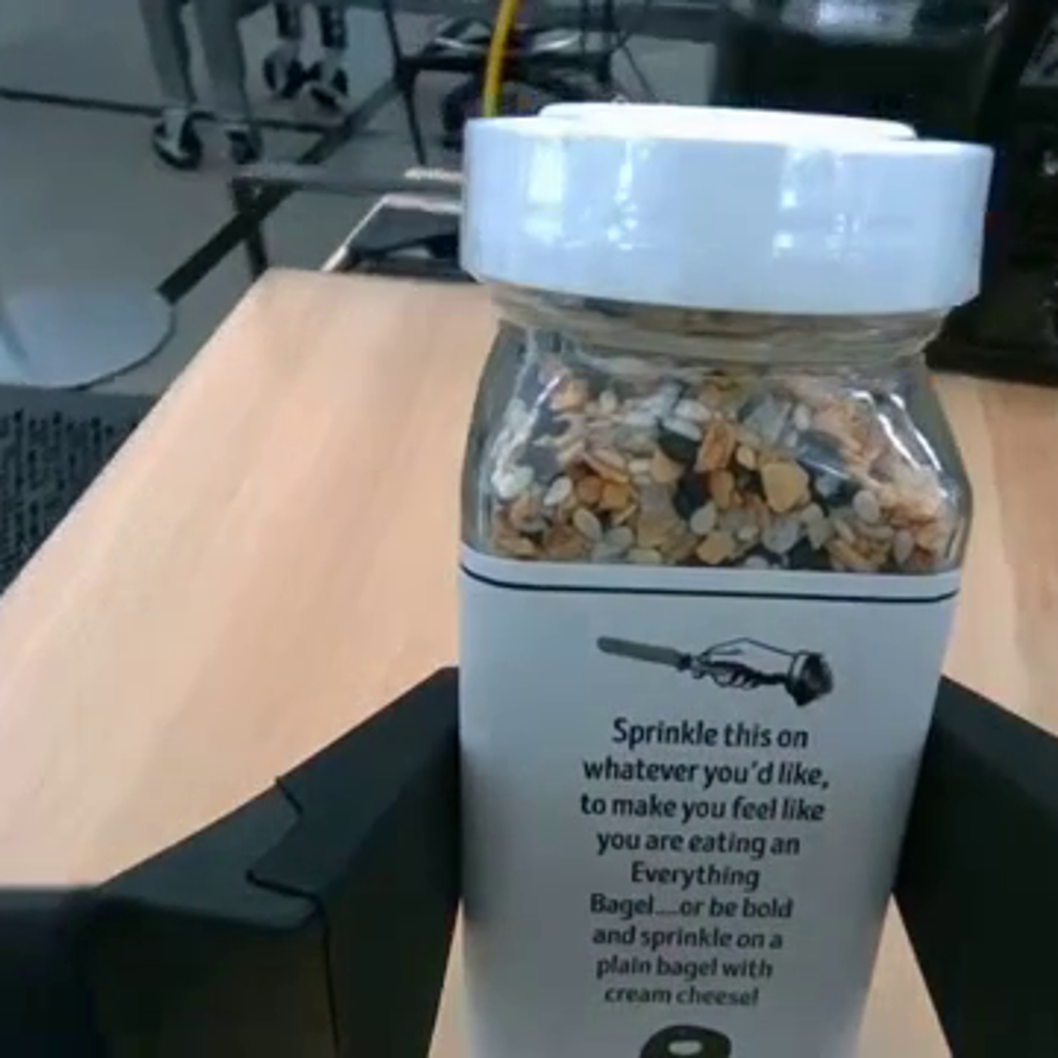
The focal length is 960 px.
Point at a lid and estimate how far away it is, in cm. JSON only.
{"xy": [692, 207], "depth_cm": 6.3}
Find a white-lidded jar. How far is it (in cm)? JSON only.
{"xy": [724, 254], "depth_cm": 6.4}
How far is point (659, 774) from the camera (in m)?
0.080
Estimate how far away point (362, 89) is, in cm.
275.7
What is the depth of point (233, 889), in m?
0.058
